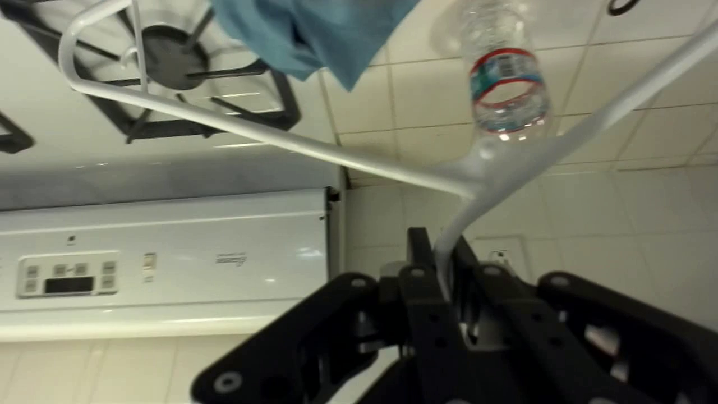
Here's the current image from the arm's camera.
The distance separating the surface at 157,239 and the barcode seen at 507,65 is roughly 468 mm.
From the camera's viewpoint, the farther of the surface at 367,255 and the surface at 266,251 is the surface at 367,255.
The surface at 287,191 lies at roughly 559 mm from the camera.
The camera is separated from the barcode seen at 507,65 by 345 mm.
